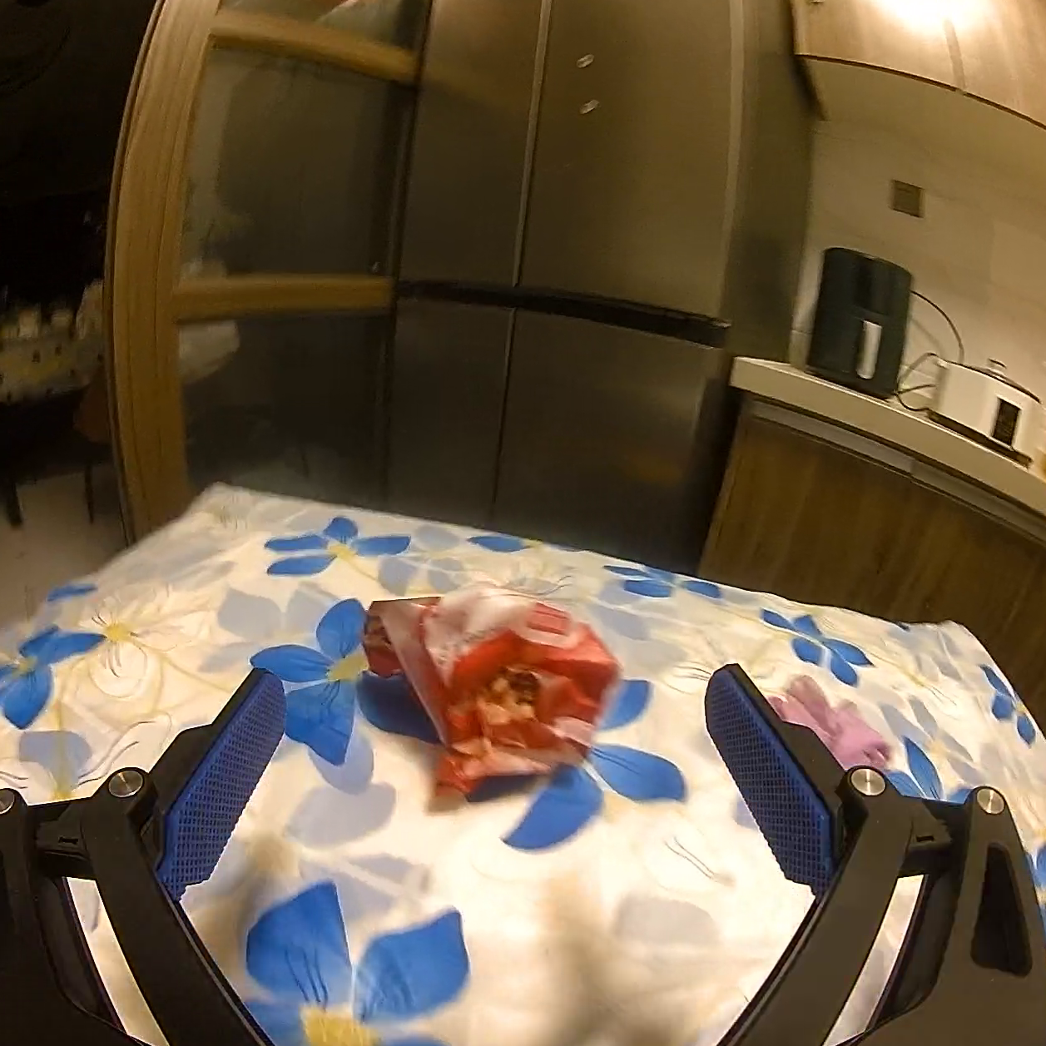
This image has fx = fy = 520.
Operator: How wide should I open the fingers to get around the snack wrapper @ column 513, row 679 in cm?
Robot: 7.4 cm
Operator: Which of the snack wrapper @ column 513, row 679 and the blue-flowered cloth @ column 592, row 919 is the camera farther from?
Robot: The snack wrapper
